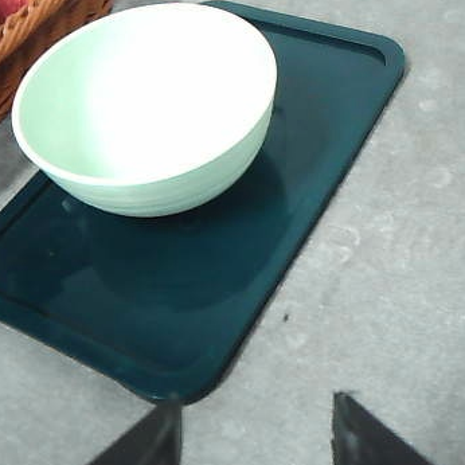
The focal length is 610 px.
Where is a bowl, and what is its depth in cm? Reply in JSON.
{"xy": [143, 112], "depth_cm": 35.6}
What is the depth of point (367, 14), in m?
0.416
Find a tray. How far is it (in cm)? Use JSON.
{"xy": [152, 300], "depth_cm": 30.4}
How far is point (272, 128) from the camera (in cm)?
36.2
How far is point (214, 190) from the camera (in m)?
0.298
